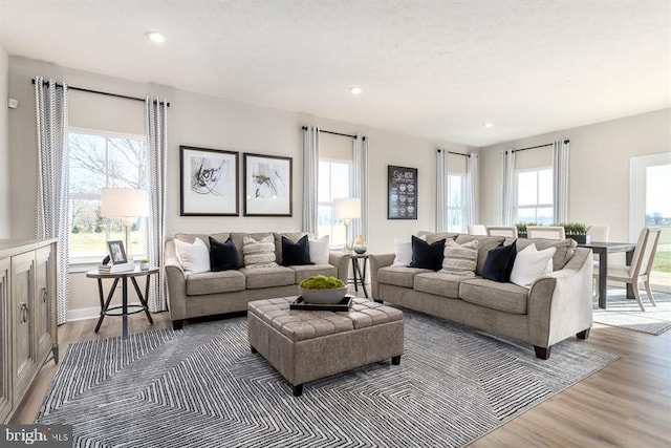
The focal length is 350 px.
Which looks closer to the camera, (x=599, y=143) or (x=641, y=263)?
(x=641, y=263)

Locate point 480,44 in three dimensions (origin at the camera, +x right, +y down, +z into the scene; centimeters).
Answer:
(132, -163, 317)

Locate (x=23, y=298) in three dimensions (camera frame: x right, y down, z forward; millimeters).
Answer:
(-1738, 415, 1938)

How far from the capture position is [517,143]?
6.95 meters

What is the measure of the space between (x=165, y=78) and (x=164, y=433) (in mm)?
3696

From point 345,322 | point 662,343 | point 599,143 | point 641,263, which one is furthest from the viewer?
point 599,143

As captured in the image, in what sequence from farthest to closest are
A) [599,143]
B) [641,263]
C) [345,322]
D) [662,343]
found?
[599,143] → [641,263] → [662,343] → [345,322]

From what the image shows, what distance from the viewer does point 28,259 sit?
2000mm

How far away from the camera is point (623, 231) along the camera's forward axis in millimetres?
5480

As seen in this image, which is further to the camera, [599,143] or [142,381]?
[599,143]

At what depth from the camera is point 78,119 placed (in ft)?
12.5

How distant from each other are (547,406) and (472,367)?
57cm

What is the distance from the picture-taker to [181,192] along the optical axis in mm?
4383

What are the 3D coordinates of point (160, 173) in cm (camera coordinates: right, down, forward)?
(-209, -60, 416)

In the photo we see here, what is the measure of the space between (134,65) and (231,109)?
128 cm

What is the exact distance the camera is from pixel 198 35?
301 centimetres

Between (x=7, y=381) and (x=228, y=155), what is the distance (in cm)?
347

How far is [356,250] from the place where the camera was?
4.88 meters

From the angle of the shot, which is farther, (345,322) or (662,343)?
(662,343)

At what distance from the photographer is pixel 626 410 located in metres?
1.99

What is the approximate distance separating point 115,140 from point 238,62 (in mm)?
1798

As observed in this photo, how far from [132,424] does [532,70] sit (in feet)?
15.0

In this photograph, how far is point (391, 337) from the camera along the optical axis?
2500 mm
